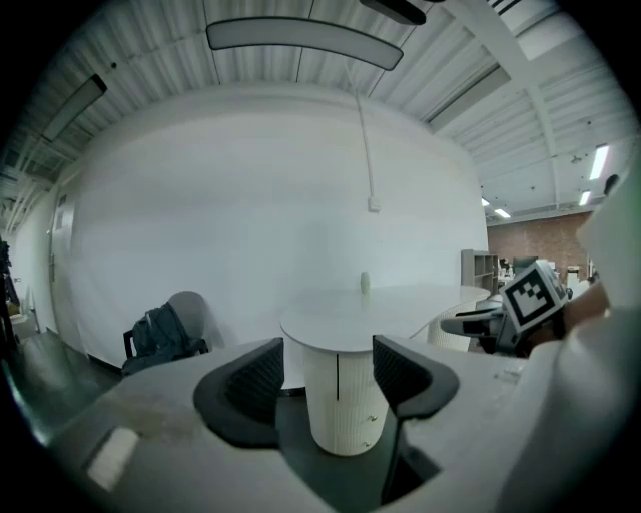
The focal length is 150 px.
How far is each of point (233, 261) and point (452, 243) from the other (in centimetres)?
153.3

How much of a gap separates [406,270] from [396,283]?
0.113 meters

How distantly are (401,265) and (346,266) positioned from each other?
0.374 metres

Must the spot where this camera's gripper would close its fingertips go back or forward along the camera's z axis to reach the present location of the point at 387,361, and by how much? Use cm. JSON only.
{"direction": "back", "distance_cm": 2.0}

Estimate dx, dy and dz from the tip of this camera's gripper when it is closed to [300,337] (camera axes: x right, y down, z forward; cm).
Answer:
(-4.0, 5.8, 9.0)

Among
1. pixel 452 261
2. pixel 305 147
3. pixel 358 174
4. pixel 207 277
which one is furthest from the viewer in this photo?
pixel 452 261

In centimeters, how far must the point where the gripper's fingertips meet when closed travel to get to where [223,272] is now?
62.7

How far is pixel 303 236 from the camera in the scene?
2.202 ft

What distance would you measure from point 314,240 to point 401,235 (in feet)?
1.749

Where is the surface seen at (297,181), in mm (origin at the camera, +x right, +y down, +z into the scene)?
(-118, -361, 656)

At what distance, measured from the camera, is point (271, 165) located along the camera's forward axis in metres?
0.617

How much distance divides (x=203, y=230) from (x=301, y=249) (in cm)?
43.8

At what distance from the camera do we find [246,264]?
599mm

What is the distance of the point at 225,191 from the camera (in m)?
0.561

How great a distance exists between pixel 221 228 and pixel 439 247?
1.365 meters

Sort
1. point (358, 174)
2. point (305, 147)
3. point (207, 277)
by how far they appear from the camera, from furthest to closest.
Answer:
point (358, 174) → point (305, 147) → point (207, 277)

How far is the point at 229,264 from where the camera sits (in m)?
0.577

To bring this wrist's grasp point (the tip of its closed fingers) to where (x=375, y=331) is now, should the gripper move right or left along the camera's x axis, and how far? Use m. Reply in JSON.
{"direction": "right", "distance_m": 0.074}

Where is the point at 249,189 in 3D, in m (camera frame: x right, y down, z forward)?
(-0.322, -0.304, 0.593)

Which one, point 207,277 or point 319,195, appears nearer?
point 207,277

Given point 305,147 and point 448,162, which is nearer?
point 305,147

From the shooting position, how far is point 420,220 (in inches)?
35.50

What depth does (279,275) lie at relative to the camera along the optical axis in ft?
2.104

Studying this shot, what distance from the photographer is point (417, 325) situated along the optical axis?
22.9 cm

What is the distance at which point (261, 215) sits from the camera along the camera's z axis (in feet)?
2.013

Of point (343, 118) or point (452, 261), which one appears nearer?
point (343, 118)

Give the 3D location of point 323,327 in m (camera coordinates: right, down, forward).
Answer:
(0.000, 0.116, 0.243)
